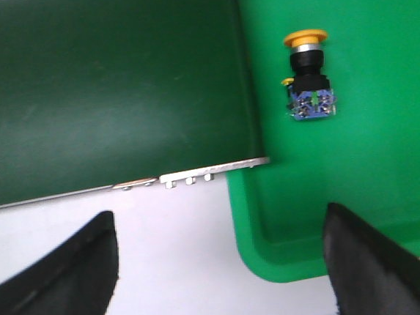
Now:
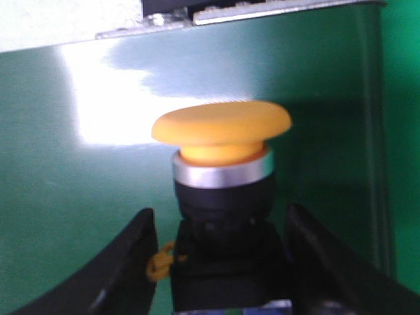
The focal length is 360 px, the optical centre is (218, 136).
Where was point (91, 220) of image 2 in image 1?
[62, 108]
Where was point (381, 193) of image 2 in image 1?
[243, 69]
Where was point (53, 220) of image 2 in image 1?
[31, 112]
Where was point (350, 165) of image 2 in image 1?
[224, 54]
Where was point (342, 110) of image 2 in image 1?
[216, 25]
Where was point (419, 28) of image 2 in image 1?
[260, 4]
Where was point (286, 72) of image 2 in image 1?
[183, 6]
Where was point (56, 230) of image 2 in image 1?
[34, 119]
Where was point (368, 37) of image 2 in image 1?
out of view
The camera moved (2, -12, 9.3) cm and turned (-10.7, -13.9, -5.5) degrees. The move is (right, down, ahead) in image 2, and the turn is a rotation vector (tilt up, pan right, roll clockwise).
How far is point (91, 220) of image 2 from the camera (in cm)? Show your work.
Match in image 1: (62, 108)
Lens distortion: small
Without the rotation = (62, 108) rotated by (10.7, 13.9, 5.5) degrees = (160, 32)
Shift in y = 32 - 220 = -188 px
Pixels from centre = 32 - 136 = -104 px
Depth = (focal length · move down - pixels from centre · move ahead) / shift = (360 · (-12) - (-104) · 9.3) / (-188) = (-4320 - (-967.2)) / (-188) = -3352.8 / (-188) = 17.8 cm
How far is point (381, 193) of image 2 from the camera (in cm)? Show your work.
Match in image 1: (243, 69)
Lens distortion: small
Without the rotation = (243, 69) rotated by (10.7, 13.9, 5.5) degrees = (349, -2)
Shift in y = -2 - 193 = -195 px
Pixels from centre = -2 - 136 = -138 px
Depth = (focal length · move down - pixels from centre · move ahead) / shift = (360 · (-12) - (-138) · 9.3) / (-195) = (-4320 - (-1283.4)) / (-195) = -3036.6 / (-195) = 15.6 cm
